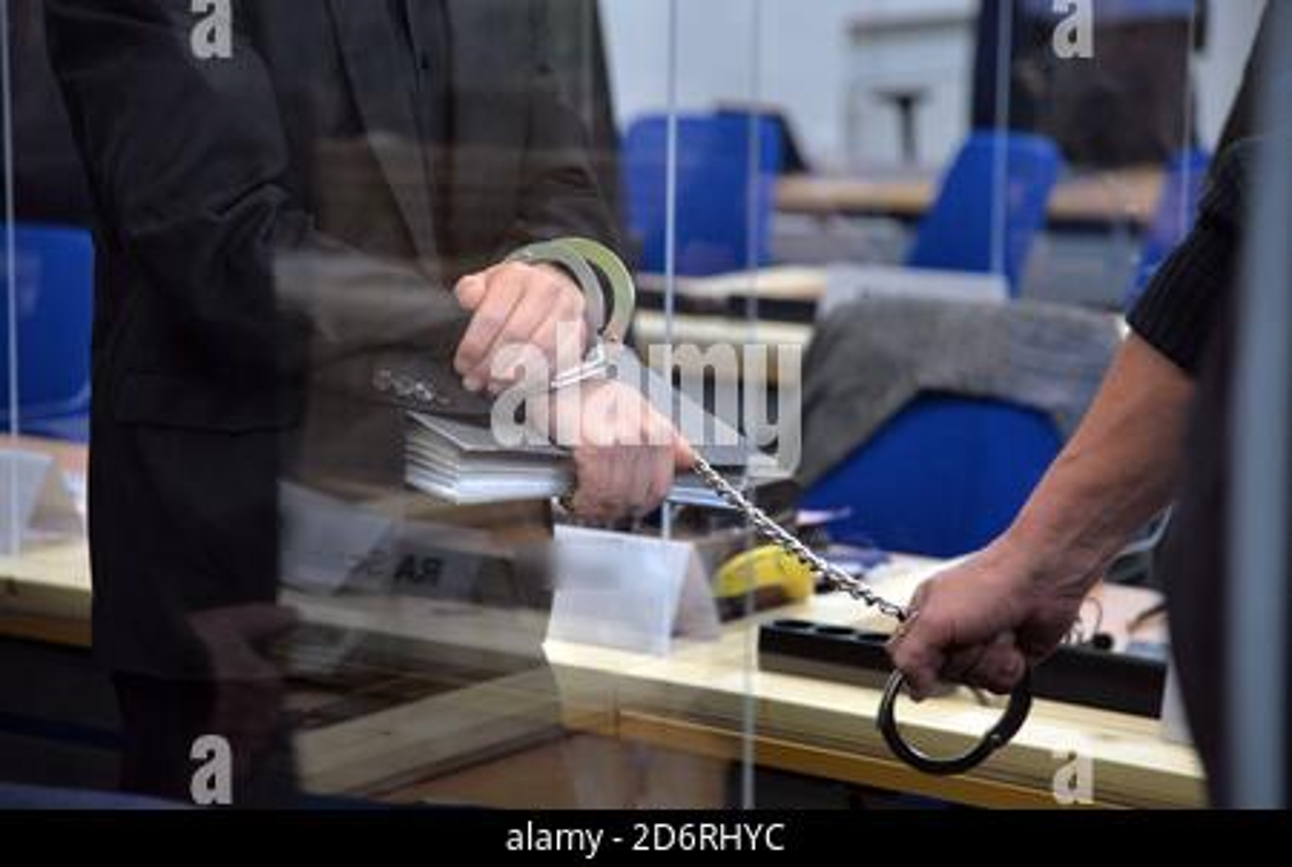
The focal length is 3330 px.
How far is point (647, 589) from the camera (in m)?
2.509
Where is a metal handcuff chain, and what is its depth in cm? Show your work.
Position in the image: (759, 521)
Edge pixels: (552, 245), (977, 762)
Size in the image = sqrt((977 - 552)^2 + (762 - 245)^2) = 669 px
True size ≈ 44.2 cm
Distance = focal length * true size / size in the image = 3330 * 44.2 / 669 = 220.0 cm
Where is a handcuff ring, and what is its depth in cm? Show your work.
Position in the image: (957, 762)
Edge pixels: (879, 733), (1026, 719)
Size in the image = sqrt((1026 - 879)^2 + (733 - 719)^2) = 148 px
True size ≈ 10.1 cm
Distance = focal length * true size / size in the image = 3330 * 10.1 / 148 = 227.2 cm
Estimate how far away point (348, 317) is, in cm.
217.1
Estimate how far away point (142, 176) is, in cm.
213.5
